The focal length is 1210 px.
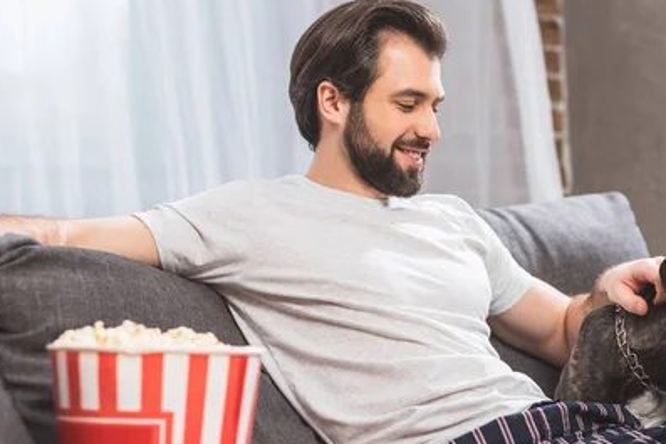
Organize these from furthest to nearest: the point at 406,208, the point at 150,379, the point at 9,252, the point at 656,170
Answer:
the point at 656,170 > the point at 406,208 > the point at 9,252 > the point at 150,379

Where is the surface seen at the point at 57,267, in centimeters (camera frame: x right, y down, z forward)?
(-42, 7, 184)

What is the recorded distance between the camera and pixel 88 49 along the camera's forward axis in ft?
9.37

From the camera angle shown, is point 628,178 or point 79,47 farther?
point 628,178

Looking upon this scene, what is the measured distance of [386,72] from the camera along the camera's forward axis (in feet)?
7.15

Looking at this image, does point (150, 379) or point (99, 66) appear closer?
point (150, 379)

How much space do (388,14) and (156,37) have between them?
92 cm

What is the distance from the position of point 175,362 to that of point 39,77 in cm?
152

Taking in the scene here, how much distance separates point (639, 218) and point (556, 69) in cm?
61

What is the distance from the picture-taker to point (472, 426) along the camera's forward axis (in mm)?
1915

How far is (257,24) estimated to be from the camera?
126 inches

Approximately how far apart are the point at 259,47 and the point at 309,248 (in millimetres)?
1290

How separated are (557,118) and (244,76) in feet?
4.74

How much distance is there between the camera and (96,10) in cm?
287

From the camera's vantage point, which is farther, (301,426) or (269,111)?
(269,111)

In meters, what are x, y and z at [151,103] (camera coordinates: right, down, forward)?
(-0.44, -0.29, 2.96)

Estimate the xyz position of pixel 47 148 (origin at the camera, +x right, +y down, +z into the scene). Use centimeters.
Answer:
(-65, -17, 277)

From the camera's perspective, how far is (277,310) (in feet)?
6.68

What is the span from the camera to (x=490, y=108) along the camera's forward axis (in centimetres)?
376

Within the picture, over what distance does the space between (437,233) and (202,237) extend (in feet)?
1.47

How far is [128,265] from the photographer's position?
1.93 m

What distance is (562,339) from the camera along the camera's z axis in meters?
2.39

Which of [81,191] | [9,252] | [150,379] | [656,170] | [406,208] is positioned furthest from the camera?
[656,170]
